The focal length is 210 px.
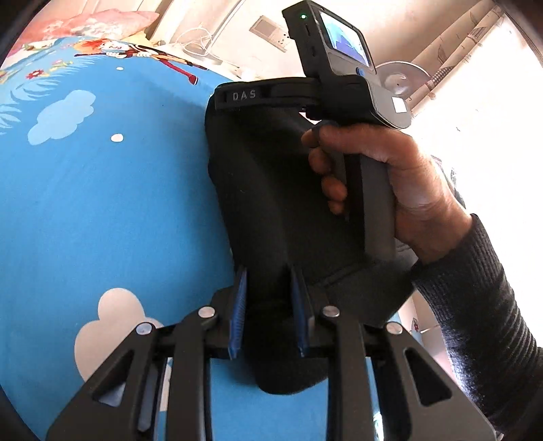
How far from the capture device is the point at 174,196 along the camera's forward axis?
0.136m

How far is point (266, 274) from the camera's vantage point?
11.5 centimetres

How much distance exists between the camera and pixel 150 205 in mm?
121

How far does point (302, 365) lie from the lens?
0.314 ft

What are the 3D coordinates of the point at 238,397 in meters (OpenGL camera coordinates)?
(-0.018, -0.095, -0.085)

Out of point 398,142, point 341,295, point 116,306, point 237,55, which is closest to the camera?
point 116,306

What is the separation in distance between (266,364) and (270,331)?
0.020m

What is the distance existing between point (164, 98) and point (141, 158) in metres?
0.116

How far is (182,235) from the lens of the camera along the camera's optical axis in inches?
4.91

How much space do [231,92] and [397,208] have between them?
0.493 ft

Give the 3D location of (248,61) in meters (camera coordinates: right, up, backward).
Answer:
(-0.087, 0.619, -0.619)

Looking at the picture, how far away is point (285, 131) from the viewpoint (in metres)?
0.191

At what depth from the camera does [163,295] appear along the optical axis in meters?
0.097

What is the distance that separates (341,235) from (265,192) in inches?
2.45

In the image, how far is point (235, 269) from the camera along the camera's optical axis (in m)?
0.126

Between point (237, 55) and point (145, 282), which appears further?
point (237, 55)

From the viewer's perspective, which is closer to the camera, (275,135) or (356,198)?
(356,198)

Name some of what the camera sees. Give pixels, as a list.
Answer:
- dark ribbed sleeve (474, 322)
